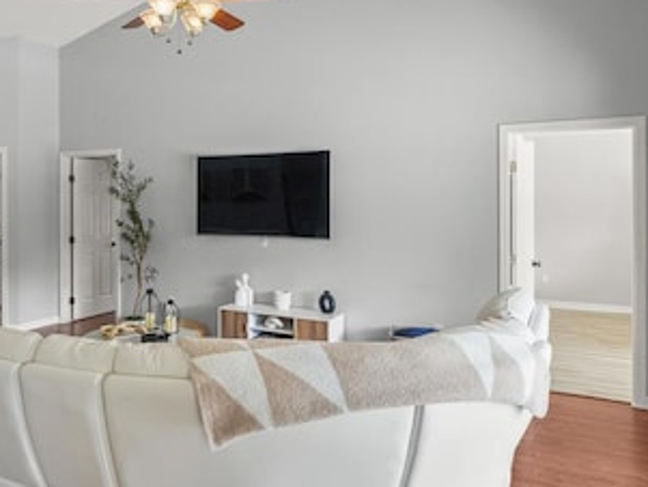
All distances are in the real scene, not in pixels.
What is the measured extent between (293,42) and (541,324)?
352cm

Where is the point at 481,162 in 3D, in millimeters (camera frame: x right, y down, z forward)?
(1140, -625, 5289)

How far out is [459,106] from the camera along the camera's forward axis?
17.4 feet

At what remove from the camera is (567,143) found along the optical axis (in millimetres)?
8748

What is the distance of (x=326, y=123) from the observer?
567 centimetres

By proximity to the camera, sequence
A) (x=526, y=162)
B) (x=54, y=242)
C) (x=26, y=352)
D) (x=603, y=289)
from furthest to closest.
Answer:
(x=603, y=289) > (x=54, y=242) > (x=526, y=162) > (x=26, y=352)

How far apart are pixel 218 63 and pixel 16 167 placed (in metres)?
2.32

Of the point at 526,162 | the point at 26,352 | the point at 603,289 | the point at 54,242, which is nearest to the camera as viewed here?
the point at 26,352

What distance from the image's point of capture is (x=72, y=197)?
22.2ft

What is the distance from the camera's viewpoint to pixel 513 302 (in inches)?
116

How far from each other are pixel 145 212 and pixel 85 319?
1557 mm

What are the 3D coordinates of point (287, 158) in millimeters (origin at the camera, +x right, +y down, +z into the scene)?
(-341, -742, 5748)

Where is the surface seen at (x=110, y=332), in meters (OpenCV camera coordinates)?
(-1.58, 0.66, 4.74)

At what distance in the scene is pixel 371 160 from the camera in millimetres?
5561

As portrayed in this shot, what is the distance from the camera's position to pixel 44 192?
659cm

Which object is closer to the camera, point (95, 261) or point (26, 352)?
point (26, 352)

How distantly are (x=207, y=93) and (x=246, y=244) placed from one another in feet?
4.80

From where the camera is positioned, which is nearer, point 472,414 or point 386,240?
point 472,414

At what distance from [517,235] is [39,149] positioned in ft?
15.1

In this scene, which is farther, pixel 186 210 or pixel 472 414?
pixel 186 210

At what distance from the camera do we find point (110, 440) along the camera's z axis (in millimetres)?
1963

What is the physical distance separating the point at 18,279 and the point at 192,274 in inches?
71.7

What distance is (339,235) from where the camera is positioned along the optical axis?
18.7 feet
